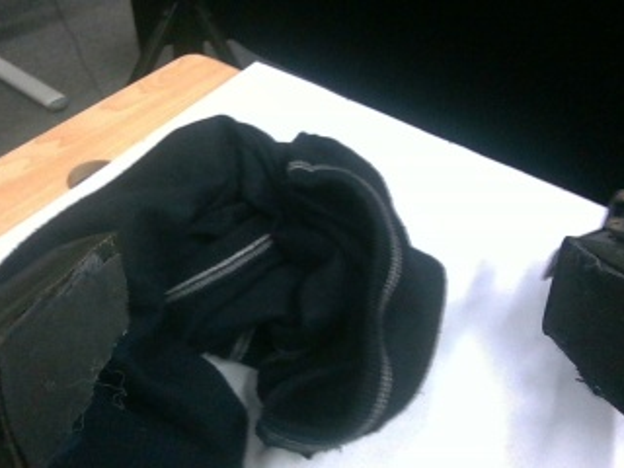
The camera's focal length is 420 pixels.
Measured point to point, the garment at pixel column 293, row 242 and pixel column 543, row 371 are 22 cm apart.
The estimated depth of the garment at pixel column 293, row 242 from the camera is 24 cm.
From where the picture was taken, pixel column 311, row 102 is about 49 cm away.
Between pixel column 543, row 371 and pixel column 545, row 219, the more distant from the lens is pixel column 545, row 219.
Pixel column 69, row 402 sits 7 cm from the camera.
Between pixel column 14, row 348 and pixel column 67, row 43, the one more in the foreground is pixel column 14, row 348.
